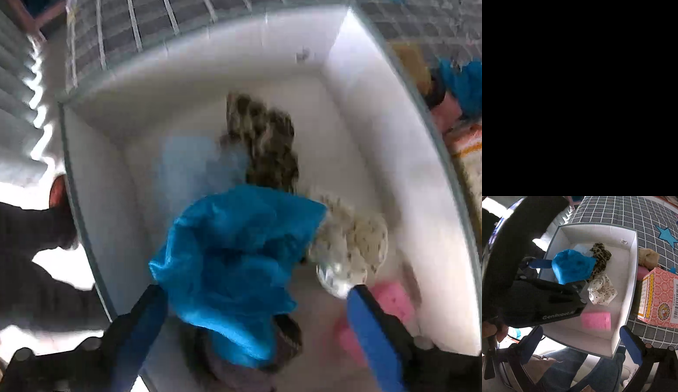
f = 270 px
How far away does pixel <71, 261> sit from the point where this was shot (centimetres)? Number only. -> 76.4
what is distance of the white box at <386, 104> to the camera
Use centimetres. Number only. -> 16.0
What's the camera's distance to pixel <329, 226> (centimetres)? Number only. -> 16.6
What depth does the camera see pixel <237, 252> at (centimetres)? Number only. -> 11.3
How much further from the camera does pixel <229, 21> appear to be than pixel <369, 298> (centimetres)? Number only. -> 5.2
